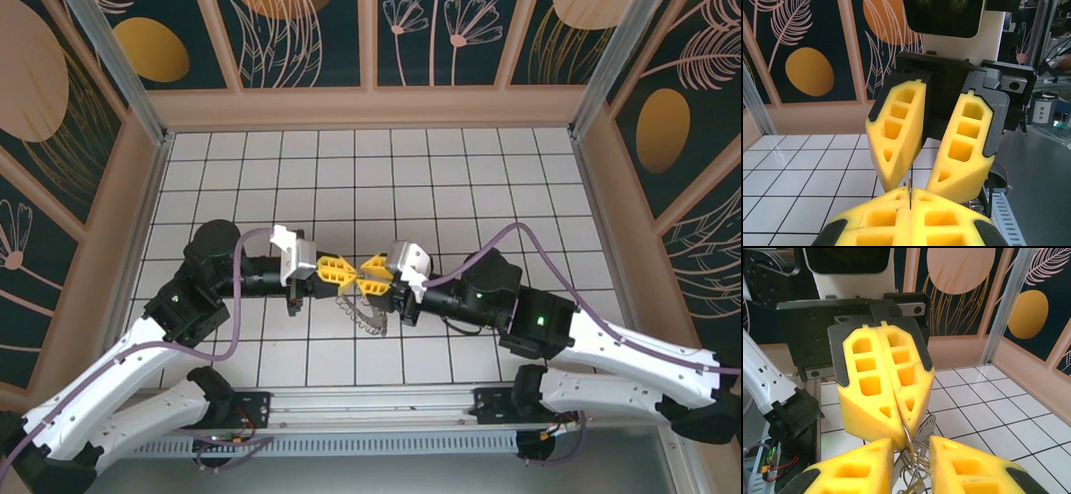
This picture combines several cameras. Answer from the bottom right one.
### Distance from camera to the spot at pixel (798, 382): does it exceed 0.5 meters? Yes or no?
Yes.

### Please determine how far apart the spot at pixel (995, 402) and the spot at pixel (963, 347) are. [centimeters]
30.0 centimeters.

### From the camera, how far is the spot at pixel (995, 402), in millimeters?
668 millimeters.

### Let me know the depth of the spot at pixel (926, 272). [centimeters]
65.1 centimeters.

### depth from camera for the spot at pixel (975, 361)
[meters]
0.944 meters.

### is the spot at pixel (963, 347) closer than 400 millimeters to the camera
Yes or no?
No.

